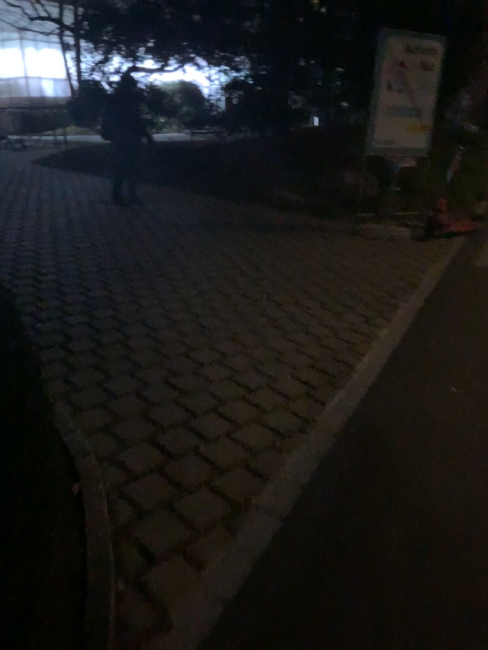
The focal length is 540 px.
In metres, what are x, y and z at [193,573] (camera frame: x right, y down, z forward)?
(-0.16, 0.84, 1.77)

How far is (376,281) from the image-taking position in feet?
16.1

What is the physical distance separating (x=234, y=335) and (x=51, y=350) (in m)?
1.15

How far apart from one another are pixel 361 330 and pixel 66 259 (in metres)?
2.79

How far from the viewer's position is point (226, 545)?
6.22ft

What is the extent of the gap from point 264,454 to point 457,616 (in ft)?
3.26

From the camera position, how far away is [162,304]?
4.09m

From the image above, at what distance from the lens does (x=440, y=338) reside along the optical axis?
373 cm

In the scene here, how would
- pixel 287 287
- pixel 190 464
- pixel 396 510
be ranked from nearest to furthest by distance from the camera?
pixel 396 510
pixel 190 464
pixel 287 287

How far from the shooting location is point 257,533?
1.96 meters

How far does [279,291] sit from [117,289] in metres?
1.32

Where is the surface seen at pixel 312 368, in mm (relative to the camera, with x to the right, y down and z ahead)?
(414, 299, 3223)

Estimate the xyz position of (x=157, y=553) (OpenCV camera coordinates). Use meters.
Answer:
(-0.29, 0.80, 1.84)

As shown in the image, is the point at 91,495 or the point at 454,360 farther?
the point at 454,360

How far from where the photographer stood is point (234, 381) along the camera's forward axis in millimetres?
3033

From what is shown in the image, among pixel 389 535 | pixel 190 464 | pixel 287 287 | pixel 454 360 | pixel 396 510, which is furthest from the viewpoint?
pixel 287 287

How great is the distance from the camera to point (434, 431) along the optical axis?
260cm

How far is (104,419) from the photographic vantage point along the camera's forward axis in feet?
8.47

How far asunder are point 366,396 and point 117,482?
144 cm

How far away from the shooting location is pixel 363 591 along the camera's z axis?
5.64 feet

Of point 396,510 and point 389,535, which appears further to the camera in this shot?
point 396,510

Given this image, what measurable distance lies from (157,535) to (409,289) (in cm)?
349
